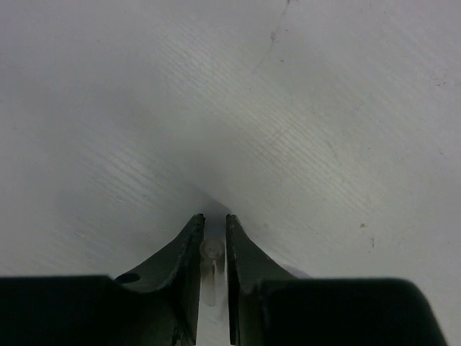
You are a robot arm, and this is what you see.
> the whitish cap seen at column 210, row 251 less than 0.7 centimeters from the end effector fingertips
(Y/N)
N
